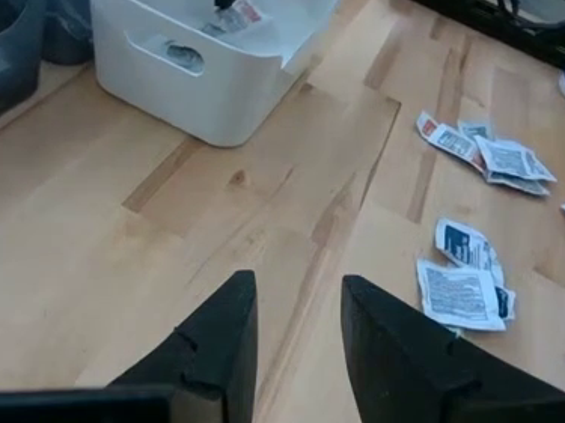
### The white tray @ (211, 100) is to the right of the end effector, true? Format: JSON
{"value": false}

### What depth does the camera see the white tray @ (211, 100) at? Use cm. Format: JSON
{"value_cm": 34.4}

